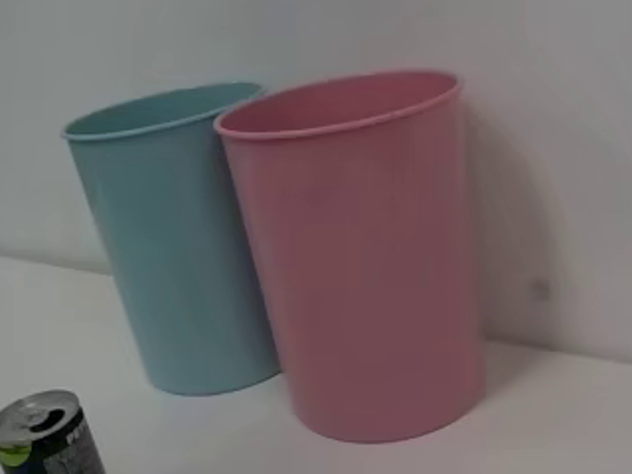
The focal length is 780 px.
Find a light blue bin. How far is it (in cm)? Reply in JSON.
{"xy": [160, 194], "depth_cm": 55.6}
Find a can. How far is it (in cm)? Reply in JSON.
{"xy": [50, 449], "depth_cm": 42.7}
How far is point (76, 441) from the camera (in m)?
0.438
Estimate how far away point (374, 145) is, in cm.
43.9
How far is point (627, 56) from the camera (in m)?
0.483
